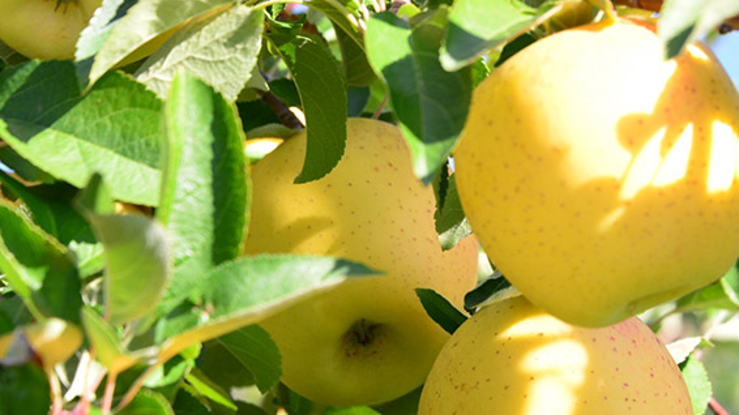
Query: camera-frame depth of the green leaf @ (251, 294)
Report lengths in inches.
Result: 16.5
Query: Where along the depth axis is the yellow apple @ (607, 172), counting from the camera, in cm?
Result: 44.7
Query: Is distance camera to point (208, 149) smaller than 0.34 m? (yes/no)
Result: no
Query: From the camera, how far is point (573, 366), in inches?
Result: 20.2
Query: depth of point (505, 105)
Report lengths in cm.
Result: 46.1
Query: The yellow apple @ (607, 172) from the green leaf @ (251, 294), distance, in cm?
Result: 10.8
